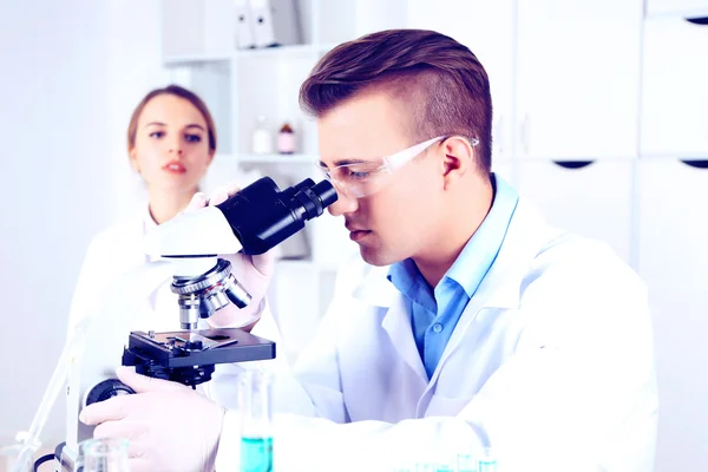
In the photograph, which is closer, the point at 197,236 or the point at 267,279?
the point at 197,236

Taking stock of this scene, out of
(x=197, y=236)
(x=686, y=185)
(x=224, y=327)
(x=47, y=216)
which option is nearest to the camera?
(x=197, y=236)

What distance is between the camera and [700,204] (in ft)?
8.46

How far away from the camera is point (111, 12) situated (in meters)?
3.83

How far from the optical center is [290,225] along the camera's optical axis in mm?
1189

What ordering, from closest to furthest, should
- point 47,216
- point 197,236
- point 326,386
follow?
point 197,236 < point 326,386 < point 47,216

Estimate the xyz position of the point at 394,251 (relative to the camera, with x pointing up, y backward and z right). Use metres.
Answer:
(-0.03, -1.49, 0.08)

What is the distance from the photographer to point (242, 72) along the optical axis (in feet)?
11.0

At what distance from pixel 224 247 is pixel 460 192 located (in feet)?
2.08

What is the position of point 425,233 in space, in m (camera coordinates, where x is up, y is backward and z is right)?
(0.01, -1.53, 0.14)

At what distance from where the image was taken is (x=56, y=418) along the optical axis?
3477 millimetres

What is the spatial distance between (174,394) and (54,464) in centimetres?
23

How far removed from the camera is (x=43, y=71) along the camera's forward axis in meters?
3.43

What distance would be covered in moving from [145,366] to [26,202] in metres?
2.56

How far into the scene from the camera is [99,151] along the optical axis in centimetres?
379

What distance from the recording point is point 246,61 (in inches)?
132

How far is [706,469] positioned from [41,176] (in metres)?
2.88

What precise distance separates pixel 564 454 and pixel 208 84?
291 cm

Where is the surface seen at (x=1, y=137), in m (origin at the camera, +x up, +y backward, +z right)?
(0.41, -3.22, -1.47)

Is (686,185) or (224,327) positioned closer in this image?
(224,327)

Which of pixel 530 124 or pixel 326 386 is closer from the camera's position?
pixel 326 386

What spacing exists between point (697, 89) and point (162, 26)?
7.43 feet

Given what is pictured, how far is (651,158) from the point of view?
104 inches
